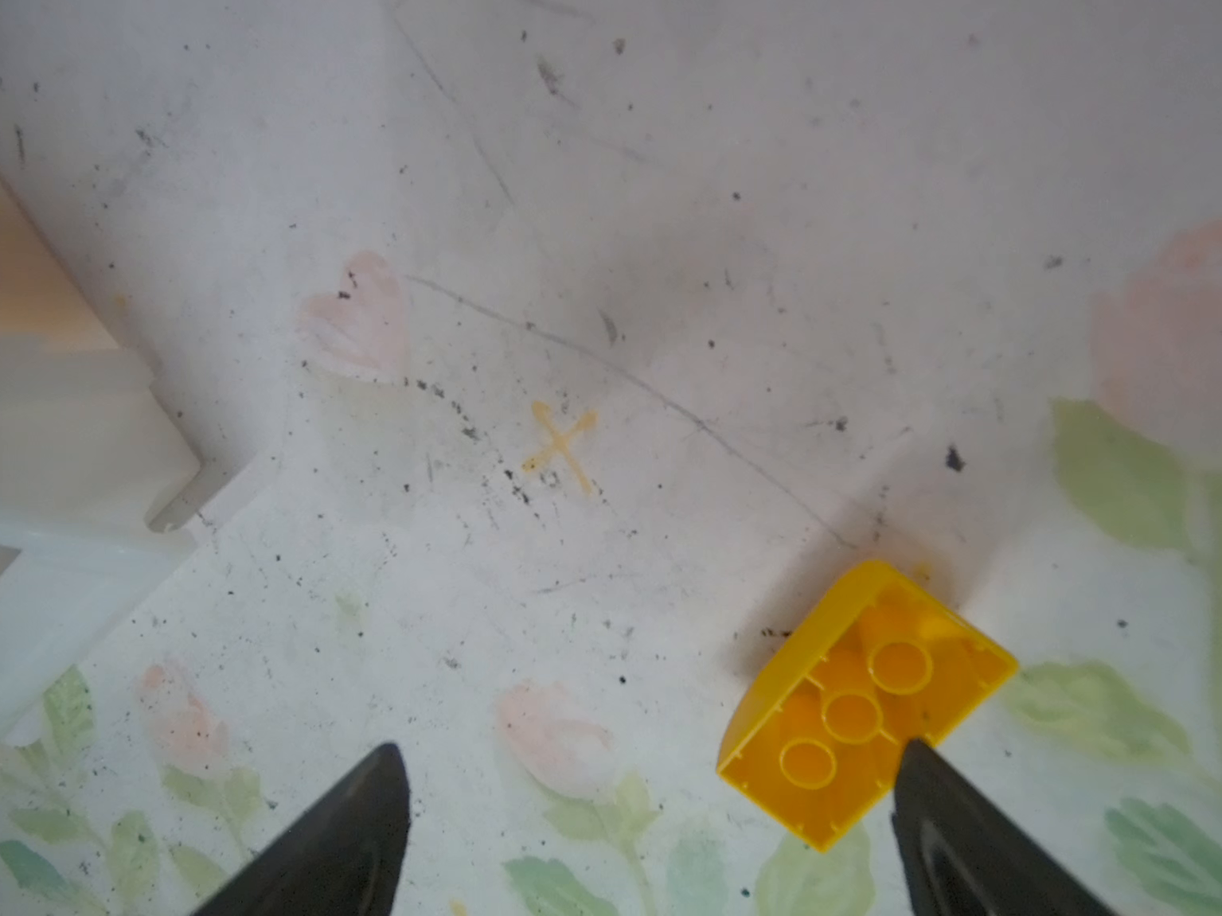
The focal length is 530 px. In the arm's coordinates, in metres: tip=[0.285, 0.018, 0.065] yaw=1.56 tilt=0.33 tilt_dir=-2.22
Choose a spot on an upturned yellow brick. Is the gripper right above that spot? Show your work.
Upturned yellow brick: pixel (864, 705)
Where the gripper would land: (698, 606)
Offset right in the image ≈ 0.041 m
Offset up in the image ≈ -0.007 m
Image right, in the arm's axes = (cos(yaw), sin(yaw)) = (cos(1.56), sin(1.56)) = (0.011, 1.000)
Image up, in the arm's axes = (-sin(yaw), cos(yaw)) = (-1.000, 0.011)
Move = offset right * image right + offset up * image up = 0.041 * (0.011, 1.000) + (-0.007) * (-1.000, 0.011) = (0.007, 0.041) m
New position = tip + move = (0.285, 0.018) + (0.007, 0.041) = (0.292, 0.059) m
Distance to move = sqrt(0.007^2 + 0.041^2) = 0.042 m
Lined up (within 0.02 m)? 0.042 >= 0.02, so no
